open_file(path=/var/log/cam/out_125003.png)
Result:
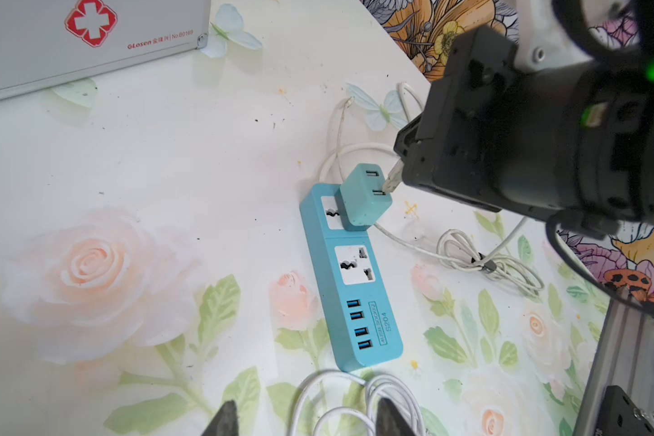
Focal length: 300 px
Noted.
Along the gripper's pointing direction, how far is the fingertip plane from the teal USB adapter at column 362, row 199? 185mm
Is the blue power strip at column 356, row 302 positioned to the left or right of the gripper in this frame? Right
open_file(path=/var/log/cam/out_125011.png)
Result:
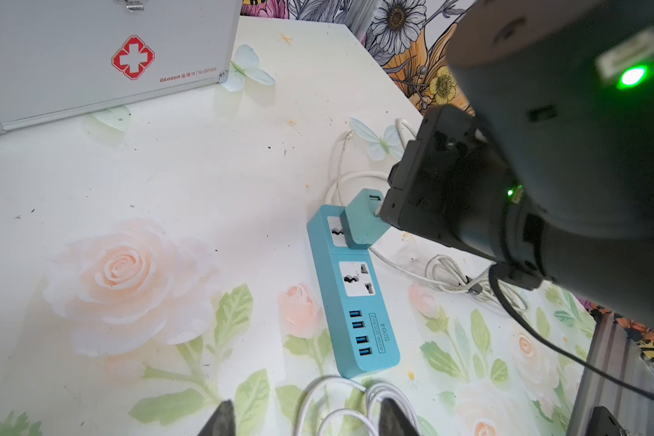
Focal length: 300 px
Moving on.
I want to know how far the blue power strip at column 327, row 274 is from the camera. 303mm
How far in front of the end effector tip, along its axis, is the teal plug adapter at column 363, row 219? 208mm
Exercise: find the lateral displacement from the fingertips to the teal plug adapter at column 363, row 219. Right by 50mm
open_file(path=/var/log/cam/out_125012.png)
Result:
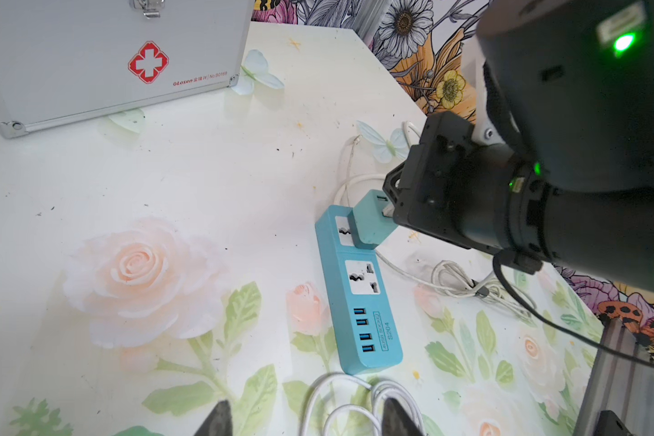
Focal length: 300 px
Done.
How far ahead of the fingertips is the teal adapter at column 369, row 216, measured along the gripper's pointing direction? 215mm
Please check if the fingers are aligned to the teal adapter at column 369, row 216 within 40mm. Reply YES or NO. NO
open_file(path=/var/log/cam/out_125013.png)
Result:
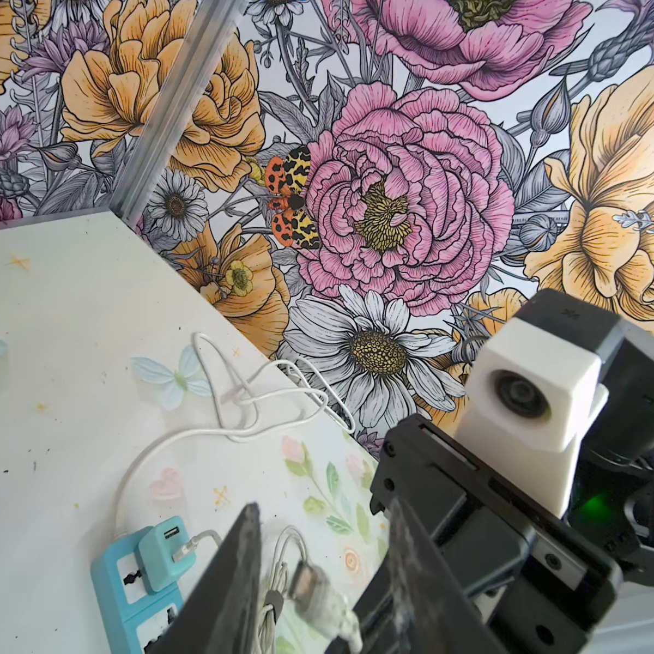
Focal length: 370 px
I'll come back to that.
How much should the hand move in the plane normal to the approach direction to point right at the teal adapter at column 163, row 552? Left by 133mm; down by 203mm
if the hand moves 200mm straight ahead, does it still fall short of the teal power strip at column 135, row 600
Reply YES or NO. NO
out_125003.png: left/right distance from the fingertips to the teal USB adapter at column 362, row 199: Right by 44mm
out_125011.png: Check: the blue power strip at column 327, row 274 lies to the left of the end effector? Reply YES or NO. NO
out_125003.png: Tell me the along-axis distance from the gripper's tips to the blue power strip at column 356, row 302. 149mm
